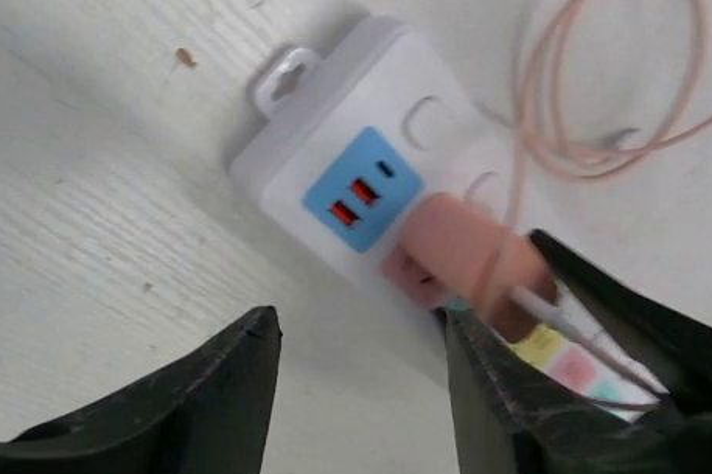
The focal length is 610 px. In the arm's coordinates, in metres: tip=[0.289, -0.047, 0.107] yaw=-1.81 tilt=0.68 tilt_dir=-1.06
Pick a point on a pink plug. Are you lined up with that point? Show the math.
Pink plug: pixel (448, 237)
Spot straight below the gripper: (241, 208)
Error right in the image ≈ 0.056 m
Error up in the image ≈ -0.004 m
Image right, in the arm's axes = (cos(yaw), sin(yaw)) = (cos(-1.81), sin(-1.81)) = (-0.237, -0.972)
Image up, in the arm's axes = (-sin(yaw), cos(yaw)) = (0.972, -0.237)
Move = error right · image right + error up · image up = 0.056 · (-0.237, -0.972) + (-0.004) · (0.972, -0.237) = (-0.017, -0.053) m
Target = tip + move = (0.289, -0.047) + (-0.017, -0.053) = (0.272, -0.100) m
Length of the move = √((-0.017)² + (-0.053)²) = 0.056 m
Lined up (within 0.02 m)? 0.056 ≥ 0.02, so no
